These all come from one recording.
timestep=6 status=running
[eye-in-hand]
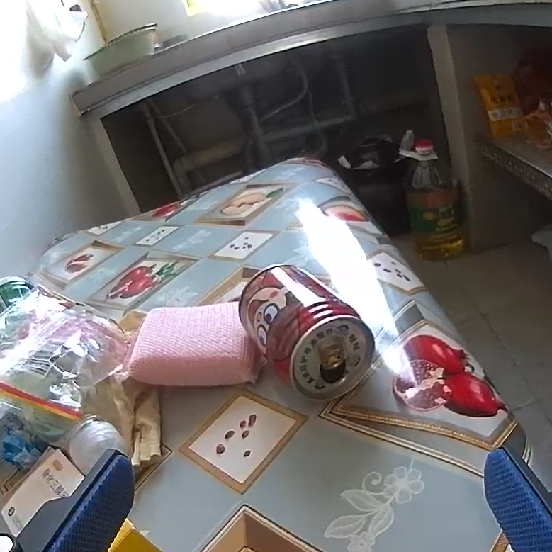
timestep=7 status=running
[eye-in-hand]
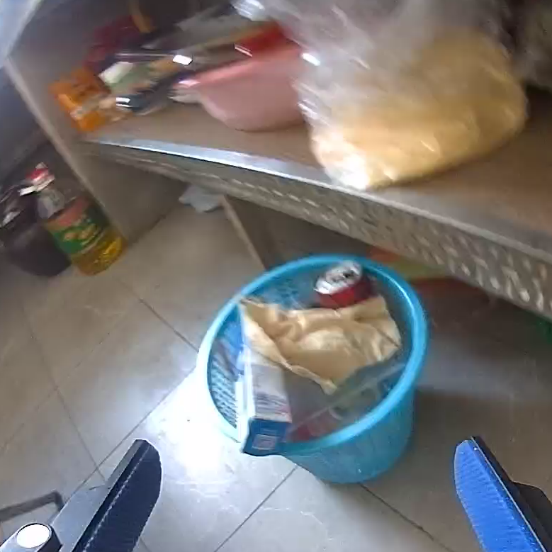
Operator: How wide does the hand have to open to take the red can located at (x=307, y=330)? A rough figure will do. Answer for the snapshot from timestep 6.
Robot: Roughly 59 millimetres
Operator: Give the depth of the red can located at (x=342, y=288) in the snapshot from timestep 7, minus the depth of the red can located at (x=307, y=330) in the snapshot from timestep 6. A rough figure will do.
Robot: 222 millimetres
